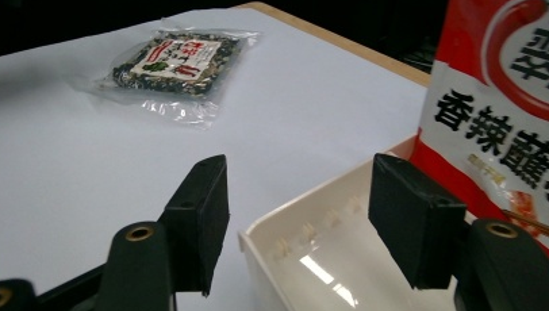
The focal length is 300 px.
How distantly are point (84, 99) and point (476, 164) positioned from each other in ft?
1.46

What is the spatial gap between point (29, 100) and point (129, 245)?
45.2 cm

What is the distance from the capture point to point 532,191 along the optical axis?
16.8 centimetres

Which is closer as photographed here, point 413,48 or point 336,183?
point 336,183

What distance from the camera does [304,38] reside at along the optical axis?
1.727ft

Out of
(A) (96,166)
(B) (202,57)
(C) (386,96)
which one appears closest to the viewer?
(A) (96,166)

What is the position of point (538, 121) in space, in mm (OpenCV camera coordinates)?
(145, -19, 160)

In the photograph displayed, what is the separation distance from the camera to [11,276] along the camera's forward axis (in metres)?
0.23

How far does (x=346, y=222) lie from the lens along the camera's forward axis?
9.97 inches

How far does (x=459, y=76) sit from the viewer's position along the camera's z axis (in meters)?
0.20

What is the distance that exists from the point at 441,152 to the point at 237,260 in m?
0.18

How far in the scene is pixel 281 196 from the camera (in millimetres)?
278

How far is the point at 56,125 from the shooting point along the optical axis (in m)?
0.35

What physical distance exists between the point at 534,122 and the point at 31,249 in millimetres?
365

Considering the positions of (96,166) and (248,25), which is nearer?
(96,166)

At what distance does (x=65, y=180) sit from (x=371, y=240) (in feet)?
0.97

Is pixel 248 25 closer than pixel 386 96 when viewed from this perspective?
No

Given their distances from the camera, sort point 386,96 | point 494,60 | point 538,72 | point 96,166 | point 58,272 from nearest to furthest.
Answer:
point 538,72 < point 494,60 < point 58,272 < point 96,166 < point 386,96

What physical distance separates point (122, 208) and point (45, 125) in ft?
0.60

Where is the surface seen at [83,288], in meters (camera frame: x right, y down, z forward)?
(-0.040, 0.028, 0.061)

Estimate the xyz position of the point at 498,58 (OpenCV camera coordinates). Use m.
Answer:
(0.133, -0.057, 0.173)

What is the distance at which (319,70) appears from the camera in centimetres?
44.6

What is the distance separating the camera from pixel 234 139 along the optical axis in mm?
335
